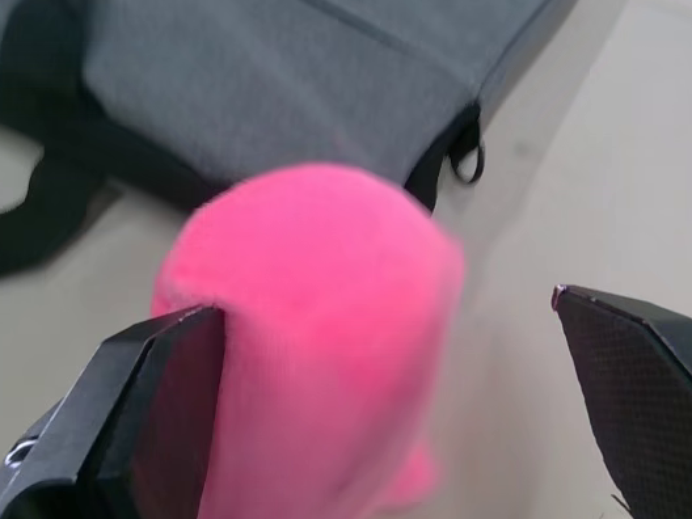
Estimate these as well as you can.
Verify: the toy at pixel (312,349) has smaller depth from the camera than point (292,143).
Yes
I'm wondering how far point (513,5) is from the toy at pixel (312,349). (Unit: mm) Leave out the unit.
189
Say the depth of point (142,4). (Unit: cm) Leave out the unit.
19.1
